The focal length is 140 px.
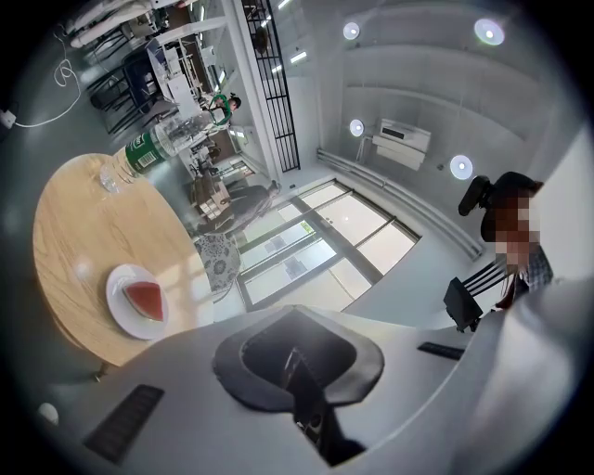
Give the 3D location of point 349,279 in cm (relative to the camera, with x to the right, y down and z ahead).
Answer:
(104.4, 83.0, 251.9)

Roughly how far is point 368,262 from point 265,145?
400.3 cm

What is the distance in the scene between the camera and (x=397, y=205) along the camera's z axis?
3059mm

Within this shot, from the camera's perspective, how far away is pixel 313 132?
396.8 cm

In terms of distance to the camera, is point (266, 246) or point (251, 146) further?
point (251, 146)

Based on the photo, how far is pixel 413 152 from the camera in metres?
2.353

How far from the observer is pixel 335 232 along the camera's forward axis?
3.214 meters

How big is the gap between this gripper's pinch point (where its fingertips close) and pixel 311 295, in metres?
2.584

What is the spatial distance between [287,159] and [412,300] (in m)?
4.943

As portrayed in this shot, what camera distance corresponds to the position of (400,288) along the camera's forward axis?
197.0 cm

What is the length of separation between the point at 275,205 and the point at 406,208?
11.546 ft

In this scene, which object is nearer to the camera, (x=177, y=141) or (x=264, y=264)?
(x=177, y=141)

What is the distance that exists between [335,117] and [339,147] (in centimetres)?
111.6

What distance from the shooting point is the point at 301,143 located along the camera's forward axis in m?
4.104

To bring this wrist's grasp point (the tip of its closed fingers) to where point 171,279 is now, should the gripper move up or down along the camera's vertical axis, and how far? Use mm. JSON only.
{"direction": "down", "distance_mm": 63}

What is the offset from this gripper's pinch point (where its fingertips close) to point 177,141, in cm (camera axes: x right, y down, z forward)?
(-25.3, -25.3, 9.7)

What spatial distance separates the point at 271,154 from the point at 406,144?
3606 millimetres

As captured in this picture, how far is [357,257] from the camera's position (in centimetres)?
276.7

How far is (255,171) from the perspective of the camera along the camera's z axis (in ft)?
15.862

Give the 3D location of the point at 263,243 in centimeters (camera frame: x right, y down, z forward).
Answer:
(-76.5, 16.8, 331.3)

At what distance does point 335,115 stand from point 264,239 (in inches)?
177.11

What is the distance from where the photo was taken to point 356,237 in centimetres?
308.0

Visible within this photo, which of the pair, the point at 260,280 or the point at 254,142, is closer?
the point at 260,280

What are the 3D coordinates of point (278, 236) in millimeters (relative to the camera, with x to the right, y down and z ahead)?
(-389, -11, 3367)

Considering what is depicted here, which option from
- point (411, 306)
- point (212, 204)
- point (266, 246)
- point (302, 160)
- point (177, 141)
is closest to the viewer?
point (177, 141)

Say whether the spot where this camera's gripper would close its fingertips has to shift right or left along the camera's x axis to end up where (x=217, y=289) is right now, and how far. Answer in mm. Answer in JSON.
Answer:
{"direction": "left", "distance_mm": 441}

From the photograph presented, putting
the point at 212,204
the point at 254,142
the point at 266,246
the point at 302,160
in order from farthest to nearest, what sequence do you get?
the point at 302,160, the point at 254,142, the point at 266,246, the point at 212,204
